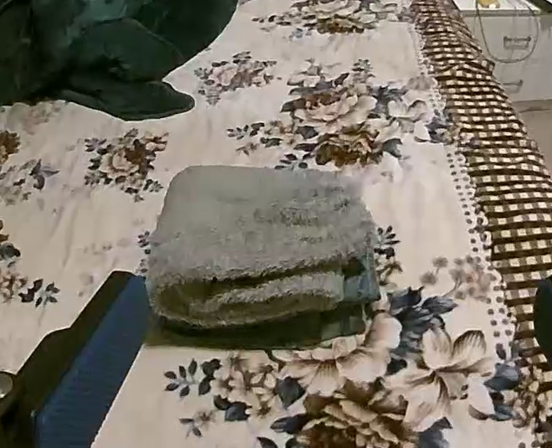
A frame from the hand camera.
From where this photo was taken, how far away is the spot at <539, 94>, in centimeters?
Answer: Roughly 218.1 cm.
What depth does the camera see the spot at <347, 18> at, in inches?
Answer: Looks like 70.8 in.
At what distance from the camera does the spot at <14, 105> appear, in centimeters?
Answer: Estimated at 152.8 cm.
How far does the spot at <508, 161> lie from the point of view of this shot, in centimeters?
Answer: I'd say 115.7 cm.
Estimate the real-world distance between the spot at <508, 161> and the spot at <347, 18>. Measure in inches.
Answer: Roughly 37.2 in.
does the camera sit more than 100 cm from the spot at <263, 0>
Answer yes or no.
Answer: Yes
